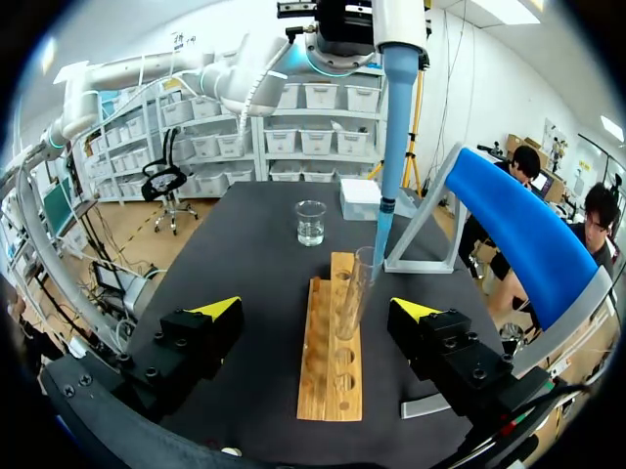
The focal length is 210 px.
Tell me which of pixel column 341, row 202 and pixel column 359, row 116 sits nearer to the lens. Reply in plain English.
Between pixel column 341, row 202 and pixel column 359, row 116, the one that comes first in depth is pixel column 341, row 202.
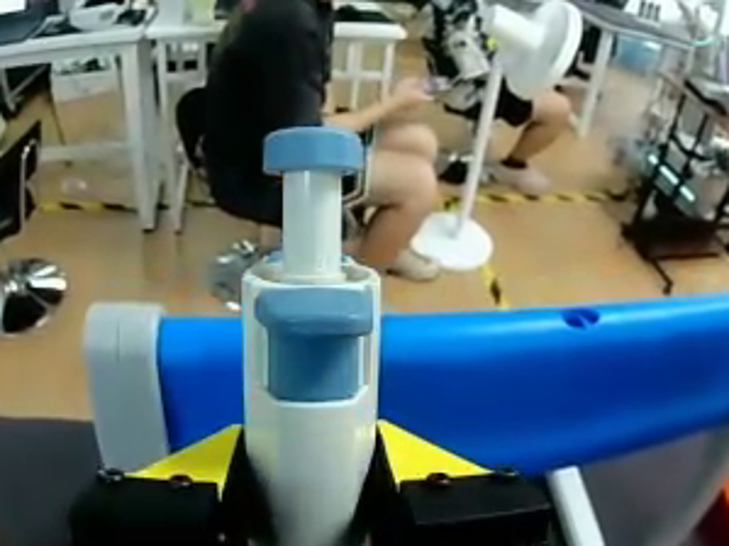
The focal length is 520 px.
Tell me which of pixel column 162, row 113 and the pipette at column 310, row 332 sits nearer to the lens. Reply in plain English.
Between pixel column 162, row 113 and the pipette at column 310, row 332, the one that comes first in depth is the pipette at column 310, row 332.
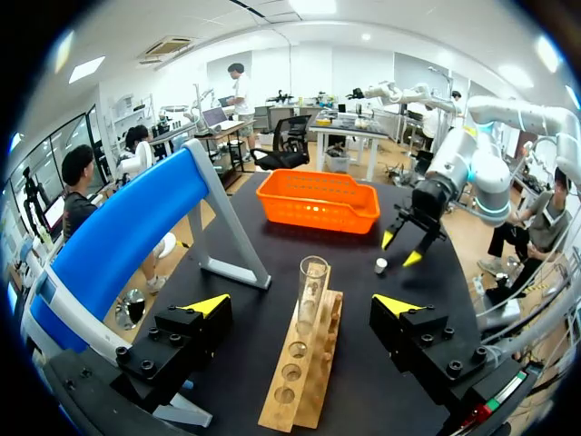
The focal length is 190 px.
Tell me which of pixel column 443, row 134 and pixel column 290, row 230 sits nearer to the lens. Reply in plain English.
Between pixel column 443, row 134 and pixel column 290, row 230, the one that comes first in depth is pixel column 290, row 230.
